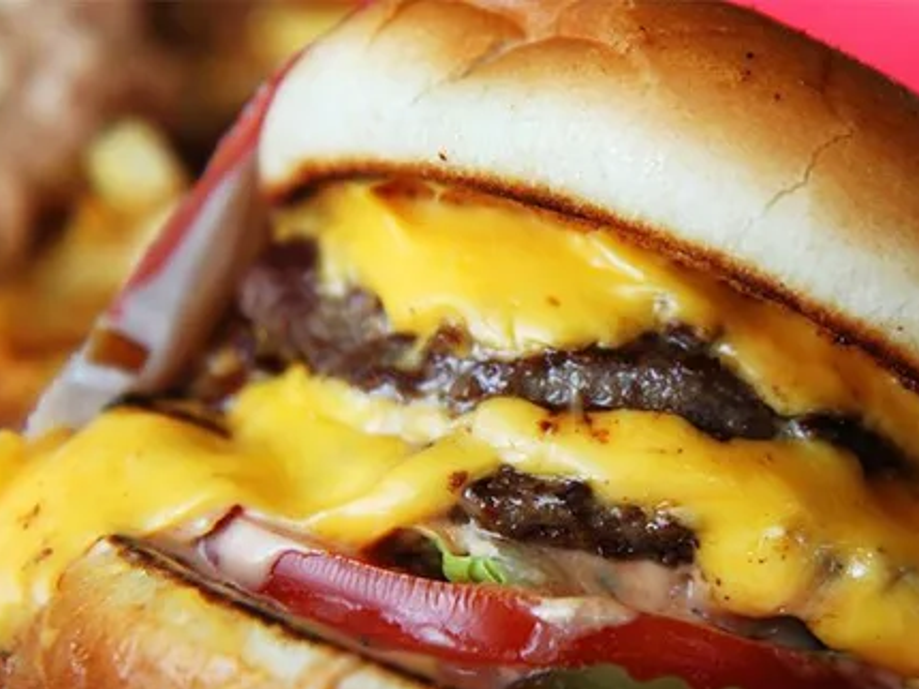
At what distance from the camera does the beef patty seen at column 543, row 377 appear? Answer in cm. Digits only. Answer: 25
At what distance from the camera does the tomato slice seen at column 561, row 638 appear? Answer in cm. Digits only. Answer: 24
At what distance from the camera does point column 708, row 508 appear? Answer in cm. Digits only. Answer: 24
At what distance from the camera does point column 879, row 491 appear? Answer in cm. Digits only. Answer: 25
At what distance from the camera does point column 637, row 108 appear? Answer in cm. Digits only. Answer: 24
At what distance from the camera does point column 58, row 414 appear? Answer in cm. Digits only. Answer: 29
